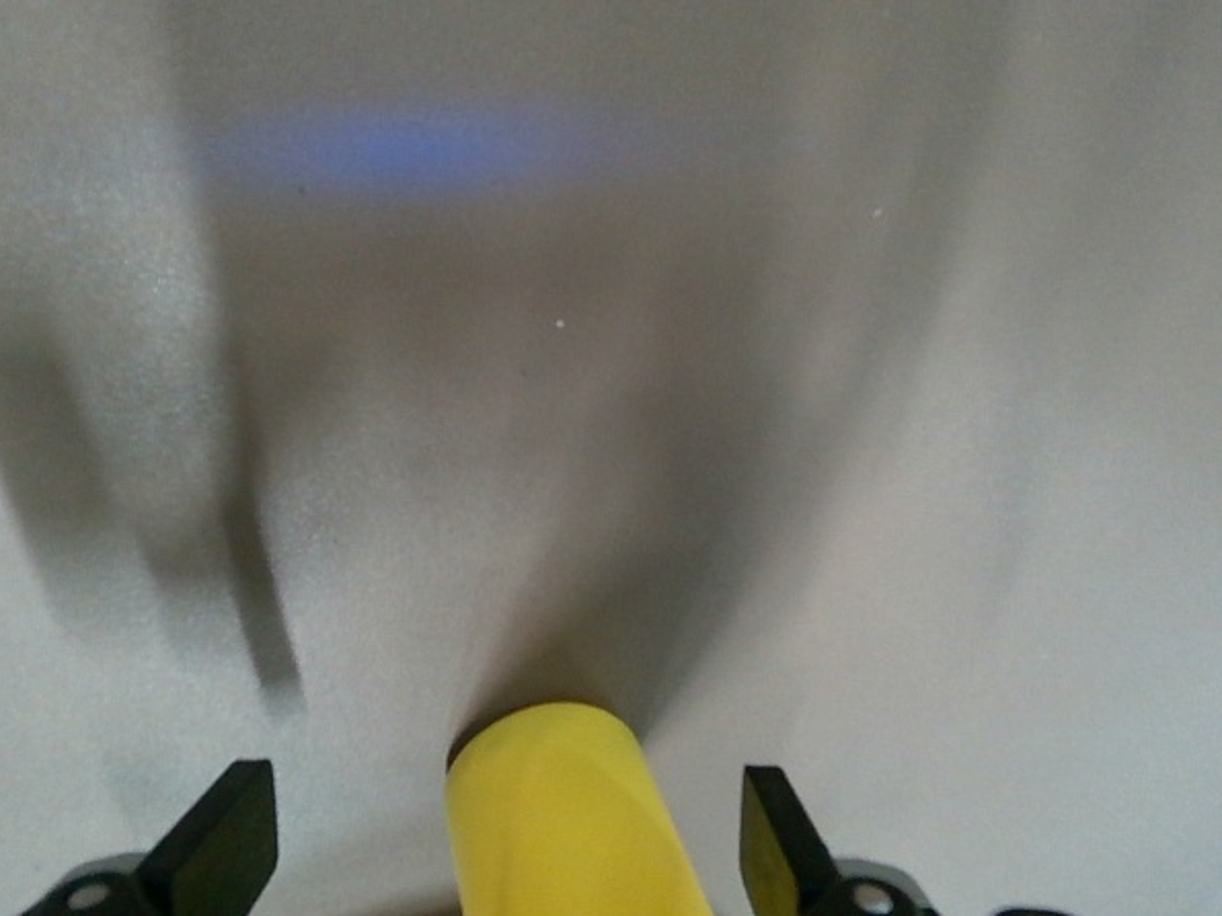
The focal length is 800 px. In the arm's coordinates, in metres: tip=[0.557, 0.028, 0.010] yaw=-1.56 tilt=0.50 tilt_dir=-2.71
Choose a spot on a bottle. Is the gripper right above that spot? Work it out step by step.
Bottle: at (571, 843)
Where the gripper would land: (513, 765)
Error right in the picture ≈ 0.006 m
Error up in the picture ≈ 0.009 m (as if seen from straight overhead; perspective puts the point's pixel below the landing spot)
Picture right, in the arm's axes = (cos(yaw), sin(yaw)) = (cos(-1.56), sin(-1.56)) = (0.011, -1.000)
Picture up, in the arm's axes = (-sin(yaw), cos(yaw)) = (1.000, 0.011)
Move = error right × picture right + error up × picture up = 0.006 × (0.011, -1.000) + 0.009 × (1.000, 0.011) = (0.009, -0.006) m
New position = tip + move = (0.557, 0.028) + (0.009, -0.006) = (0.566, 0.022) m
Distance to move = √(0.009² + (-0.006)²) = 0.011 m
Lined up (within 0.02 m)? 0.011 < 0.02, so yes
